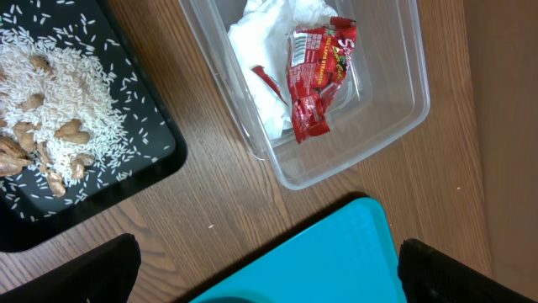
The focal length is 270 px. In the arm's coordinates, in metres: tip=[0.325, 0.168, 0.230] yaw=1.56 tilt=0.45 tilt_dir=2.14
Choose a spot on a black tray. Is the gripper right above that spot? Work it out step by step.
Black tray: pixel (51, 215)
Spot straight below the gripper: (192, 139)
Error right in the image ≈ -0.142 m
Error up in the image ≈ -0.069 m
Image right, in the arm's axes = (cos(yaw), sin(yaw)) = (cos(1.56), sin(1.56)) = (0.011, 1.000)
Image up, in the arm's axes = (-sin(yaw), cos(yaw)) = (-1.000, 0.011)
Move = error right × image right + error up × image up = -0.142 × (0.011, 1.000) + (-0.069) × (-1.000, 0.011) = (0.067, -0.143) m
Goal = tip + move = (0.325, 0.168) + (0.067, -0.143) = (0.392, 0.025) m
Distance to move = √(0.067² + (-0.143)²) = 0.158 m
Lined up (within 0.02 m)? 0.158 ≥ 0.02, so no
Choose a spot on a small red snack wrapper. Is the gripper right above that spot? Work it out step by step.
Small red snack wrapper: pixel (322, 45)
Spot straight below the gripper: (192, 139)
Error right in the image ≈ 0.121 m
Error up in the image ≈ 0.098 m
Image right, in the arm's axes = (cos(yaw), sin(yaw)) = (cos(1.56), sin(1.56)) = (0.011, 1.000)
Image up, in the arm's axes = (-sin(yaw), cos(yaw)) = (-1.000, 0.011)
Move = error right × image right + error up × image up = 0.121 × (0.011, 1.000) + 0.098 × (-1.000, 0.011) = (-0.097, 0.122) m
Goal = tip + move = (0.325, 0.168) + (-0.097, 0.122) = (0.228, 0.290) m
Distance to move = √((-0.097)² + 0.122²) = 0.156 m
Lined up (within 0.02 m)? 0.156 ≥ 0.02, so no
